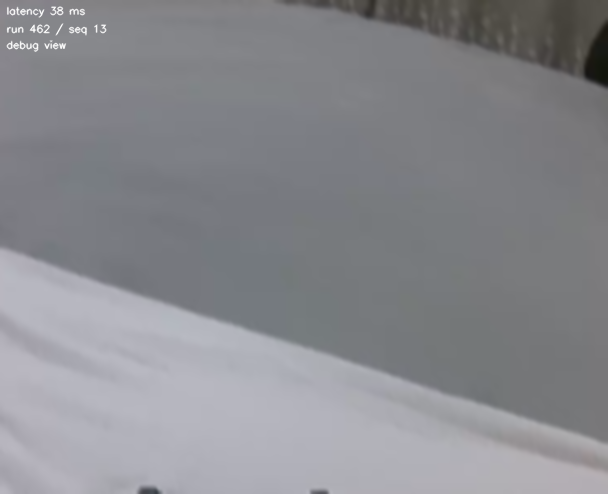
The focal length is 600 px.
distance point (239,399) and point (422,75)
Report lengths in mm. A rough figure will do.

671

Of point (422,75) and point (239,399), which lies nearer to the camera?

point (239,399)

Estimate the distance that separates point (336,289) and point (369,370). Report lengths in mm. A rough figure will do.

64

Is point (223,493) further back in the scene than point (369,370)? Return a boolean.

false

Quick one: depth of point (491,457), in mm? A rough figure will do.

188

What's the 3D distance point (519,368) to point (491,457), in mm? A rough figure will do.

64

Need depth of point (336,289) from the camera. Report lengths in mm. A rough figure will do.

273

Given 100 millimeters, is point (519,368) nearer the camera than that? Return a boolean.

false

